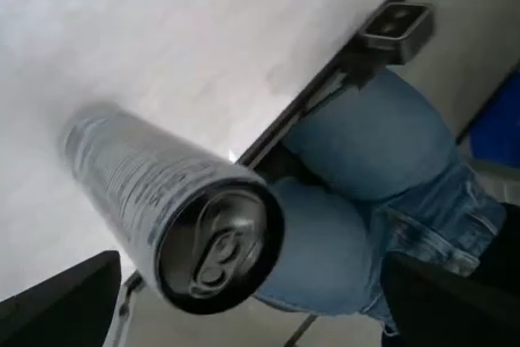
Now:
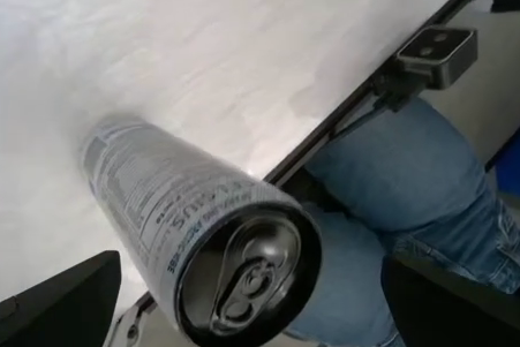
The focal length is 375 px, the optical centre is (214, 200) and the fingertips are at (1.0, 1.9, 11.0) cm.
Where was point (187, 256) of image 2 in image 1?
[163, 230]
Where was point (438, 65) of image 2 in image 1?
[399, 41]
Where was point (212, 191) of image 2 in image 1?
[183, 172]
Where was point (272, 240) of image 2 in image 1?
[239, 211]
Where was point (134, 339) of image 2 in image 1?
[125, 316]
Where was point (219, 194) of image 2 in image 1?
[189, 173]
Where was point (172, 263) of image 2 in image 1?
[150, 237]
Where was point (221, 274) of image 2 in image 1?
[196, 245]
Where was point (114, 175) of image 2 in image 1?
[95, 162]
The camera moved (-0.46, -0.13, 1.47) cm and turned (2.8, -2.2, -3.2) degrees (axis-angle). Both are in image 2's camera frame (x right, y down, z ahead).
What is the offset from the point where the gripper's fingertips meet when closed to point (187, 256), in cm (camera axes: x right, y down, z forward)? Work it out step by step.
Match in image 1: (163, 230)
Lens distortion: small, but the point shifts too little to triangulate reliably
Depth by eye ≈ 10.6 cm
Right of the camera = (x − centre x) × depth / focal length = (187 − 214) × 10.6 / 375 = -0.8 cm
Down from the camera = (y − centre y) × depth / focal length = (256 − 200) × 10.6 / 375 = 1.6 cm
From the fingertips = (right, down, depth) − fingertips = (-0.8, 1.6, 10.6) − (1.0, 1.9, 11.0) = (-1.8, -0.3, -0.4) cm
Between the fingers? yes
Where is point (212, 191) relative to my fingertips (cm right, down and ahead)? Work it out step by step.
Match in image 1: (183, 172)
Lens distortion: small
Corrected for the turn = (183, 172) rotated by (-2.8, 2.2, 3.2) degrees = (199, 189)
Disparity in x = 199 − 212 = -13 px
Pixels from centre = 199 − 214 = -15 px
Depth = (focal length × move right − pixels from centre × move ahead) / disparity = (375 × (-0.46) − (-15) × 1.47) / (-13) = (-172.5 − (-22.05)) / (-13) = -150.45 / (-13) = 11.6 cm
Right of the camera = (x − centre x) × depth / focal length = (212 − 214) × 11.6 / 375 = -0.1 cm
Down from the camera = (y − centre y) × depth / focal length = (191 − 200) × 11.6 / 375 = -0.3 cm
From the fingertips = (right, down, depth) − fingertips = (-0.1, -0.3, 11.6) − (1.0, 1.9, 11.0) = (-1.1, -2.2, 0.6) cm
Between the fingers? no
